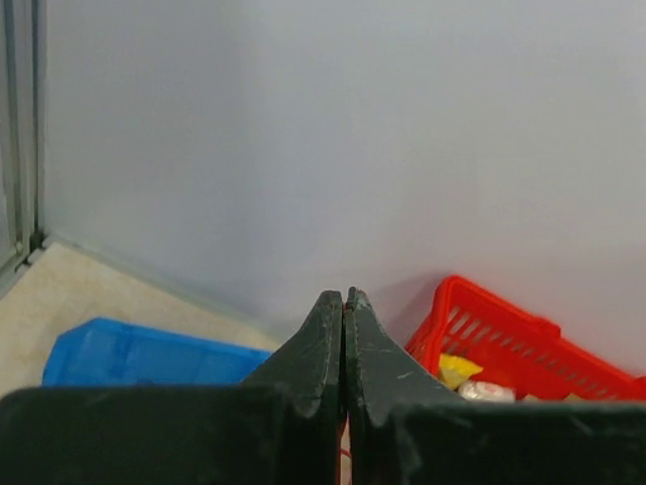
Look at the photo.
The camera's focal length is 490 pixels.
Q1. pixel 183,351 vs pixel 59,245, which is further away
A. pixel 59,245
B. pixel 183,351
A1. A. pixel 59,245

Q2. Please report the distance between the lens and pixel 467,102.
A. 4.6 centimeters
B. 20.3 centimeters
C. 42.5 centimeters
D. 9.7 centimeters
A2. C. 42.5 centimeters

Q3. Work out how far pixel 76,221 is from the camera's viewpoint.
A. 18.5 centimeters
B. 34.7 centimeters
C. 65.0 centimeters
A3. C. 65.0 centimeters

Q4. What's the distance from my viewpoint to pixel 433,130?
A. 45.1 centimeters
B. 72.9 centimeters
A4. A. 45.1 centimeters

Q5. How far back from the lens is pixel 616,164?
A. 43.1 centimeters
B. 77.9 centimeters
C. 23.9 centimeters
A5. A. 43.1 centimeters

